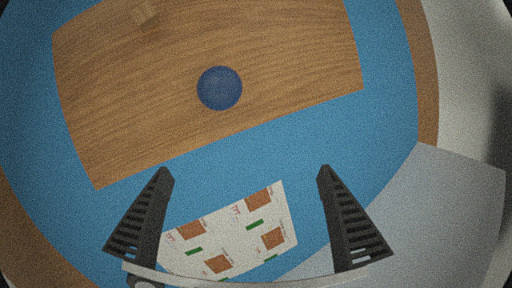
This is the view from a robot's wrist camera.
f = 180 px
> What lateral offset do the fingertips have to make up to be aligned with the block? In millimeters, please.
128 left
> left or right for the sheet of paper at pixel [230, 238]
left
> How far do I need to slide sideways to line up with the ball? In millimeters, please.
30 left
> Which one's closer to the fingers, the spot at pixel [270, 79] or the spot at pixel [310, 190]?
spot at pixel [270, 79]
